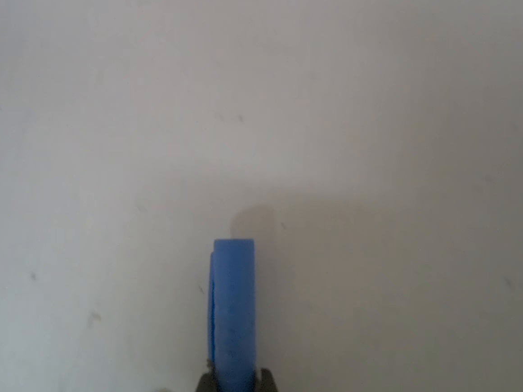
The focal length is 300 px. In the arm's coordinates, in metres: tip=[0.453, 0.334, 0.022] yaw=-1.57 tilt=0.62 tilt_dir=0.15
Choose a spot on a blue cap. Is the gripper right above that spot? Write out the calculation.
Blue cap: at (233, 320)
Going straight down, the gripper lands at: (230, 389)
Error right in the picture ≈ 0.002 m
Error up in the picture ≈ 0.022 m
Picture right, in the arm's axes = (cos(yaw), sin(yaw)) = (cos(-1.57), sin(-1.57)) = (0.001, -1.000)
Picture up, in the arm's axes = (-sin(yaw), cos(yaw)) = (1.000, 0.001)
Move = error right · picture right + error up · picture up = 0.002 · (0.001, -1.000) + 0.022 · (1.000, 0.001) = (0.022, -0.002) m
Target = tip + move = (0.453, 0.334) + (0.022, -0.002) = (0.475, 0.332) m
Length of the move = √(0.022² + (-0.002)²) = 0.022 m
Lined up (within 0.02 m)? 0.022 ≥ 0.02, so no
